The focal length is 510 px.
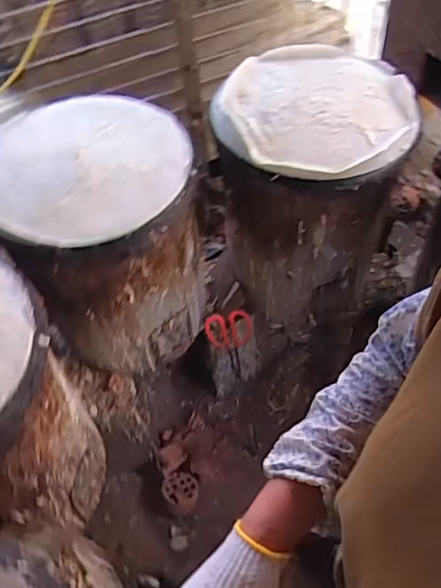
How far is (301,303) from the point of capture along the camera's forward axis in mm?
1162

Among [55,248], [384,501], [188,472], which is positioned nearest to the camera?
[384,501]

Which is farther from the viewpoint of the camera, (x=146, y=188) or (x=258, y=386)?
(x=258, y=386)

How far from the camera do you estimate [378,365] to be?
0.45 meters

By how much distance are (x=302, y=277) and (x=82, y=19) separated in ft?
3.08

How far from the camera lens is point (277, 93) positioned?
3.156 feet

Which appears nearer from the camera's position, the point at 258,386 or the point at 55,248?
the point at 55,248

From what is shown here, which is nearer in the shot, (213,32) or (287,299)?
(287,299)

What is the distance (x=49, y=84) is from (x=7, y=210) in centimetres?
78.3

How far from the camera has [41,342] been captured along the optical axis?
2.257 ft

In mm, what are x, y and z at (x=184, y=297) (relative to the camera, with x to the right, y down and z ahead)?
(-77, 9, 1089)

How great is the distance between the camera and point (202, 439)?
1451mm

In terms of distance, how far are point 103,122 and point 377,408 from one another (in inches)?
29.21

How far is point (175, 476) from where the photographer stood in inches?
52.73

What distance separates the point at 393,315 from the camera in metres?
0.45

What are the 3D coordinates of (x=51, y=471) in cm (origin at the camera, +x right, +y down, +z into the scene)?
(-26.9, 28.4, 81.3)

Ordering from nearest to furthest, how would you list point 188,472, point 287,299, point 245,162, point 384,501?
point 384,501 < point 245,162 < point 287,299 < point 188,472

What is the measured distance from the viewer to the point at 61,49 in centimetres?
147.1

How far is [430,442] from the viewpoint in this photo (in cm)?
27.9

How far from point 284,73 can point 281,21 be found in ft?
2.80

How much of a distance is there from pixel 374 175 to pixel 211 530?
38.75 inches

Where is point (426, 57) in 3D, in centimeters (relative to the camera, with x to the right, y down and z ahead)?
(52.0, -59.4, 128.4)

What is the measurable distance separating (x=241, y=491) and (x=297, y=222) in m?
0.80
